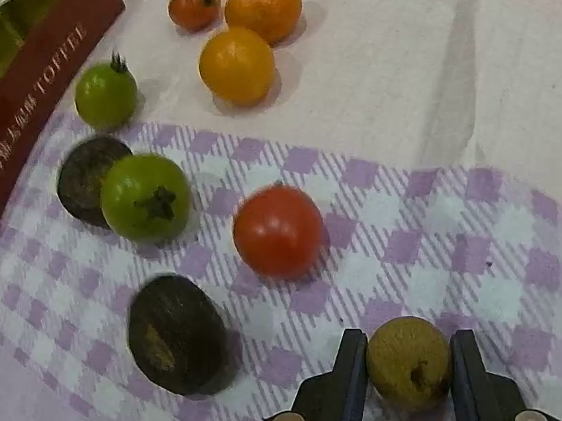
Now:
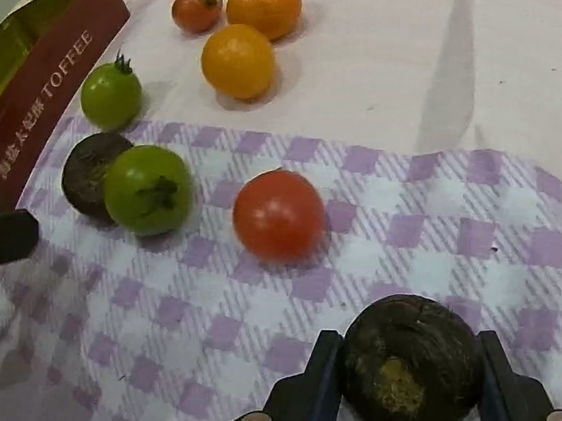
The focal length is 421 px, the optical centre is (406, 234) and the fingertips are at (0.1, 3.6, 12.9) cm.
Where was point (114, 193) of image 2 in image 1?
[111, 201]
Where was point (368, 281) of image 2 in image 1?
[366, 297]
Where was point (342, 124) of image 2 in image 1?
[341, 134]
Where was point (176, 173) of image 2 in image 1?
[175, 182]
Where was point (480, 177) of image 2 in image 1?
[478, 194]
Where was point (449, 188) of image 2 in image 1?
[447, 204]
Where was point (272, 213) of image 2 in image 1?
[272, 230]
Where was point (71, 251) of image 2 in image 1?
[66, 254]
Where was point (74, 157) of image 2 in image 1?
[69, 162]
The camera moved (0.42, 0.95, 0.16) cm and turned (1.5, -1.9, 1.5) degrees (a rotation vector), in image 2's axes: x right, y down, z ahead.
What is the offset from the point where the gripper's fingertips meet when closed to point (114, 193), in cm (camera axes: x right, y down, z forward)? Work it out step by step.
Same point in image 1: (111, 201)
Lens distortion: too large to triangulate
Estimated depth ≈ 13.0 cm
Right of the camera ≈ -10.9 cm
Down from the camera ≈ -1.5 cm
From the fingertips = (right, down, depth) - fingertips = (-10.9, -1.5, 13.0) - (0.1, 3.6, 12.9) = (-11.0, -5.1, 0.1) cm
Between the fingers? no
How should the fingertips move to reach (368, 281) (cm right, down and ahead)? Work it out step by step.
Same point in image 1: (366, 297)
Lens distortion: small
Corrected for the turn = (366, 297) rotated by (-1.5, 1.9, -1.5) degrees = (382, 309)
Parallax in y = 309 - 281 = 28 px
Pixels from centre = 309 - 234 = 75 px
Depth = (focal length * move down - pixels from centre * move ahead) / parallax = (421 * 0.95 - 75 * 0.16) / 28 = (399.95 - 12) / 28 = 387.95 / 28 = 13.9 cm
Right of the camera = (x - centre x) * depth / focal length = (368 - 406) * 13.9 / 421 = -1.3 cm
Down from the camera = (y - centre y) * depth / focal length = (281 - 234) * 13.9 / 421 = 1.6 cm
From the fingertips = (right, down, depth) - fingertips = (-1.3, 1.6, 13.9) - (0.1, 3.6, 12.9) = (-1.4, -2.0, 1.0) cm
Between the fingers? maybe
